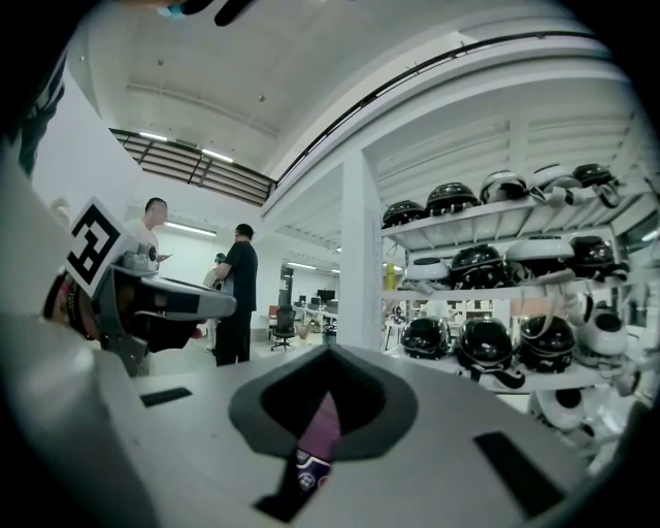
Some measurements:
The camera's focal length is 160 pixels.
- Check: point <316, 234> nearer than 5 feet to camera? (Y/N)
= N.
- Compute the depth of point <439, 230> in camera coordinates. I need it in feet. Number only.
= 3.0
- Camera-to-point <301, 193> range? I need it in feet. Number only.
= 6.0
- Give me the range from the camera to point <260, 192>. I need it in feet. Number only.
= 9.9
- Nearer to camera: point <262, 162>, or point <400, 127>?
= point <400, 127>
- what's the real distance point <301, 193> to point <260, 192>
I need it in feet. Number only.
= 5.9
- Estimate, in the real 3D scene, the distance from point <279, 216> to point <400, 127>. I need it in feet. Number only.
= 6.7
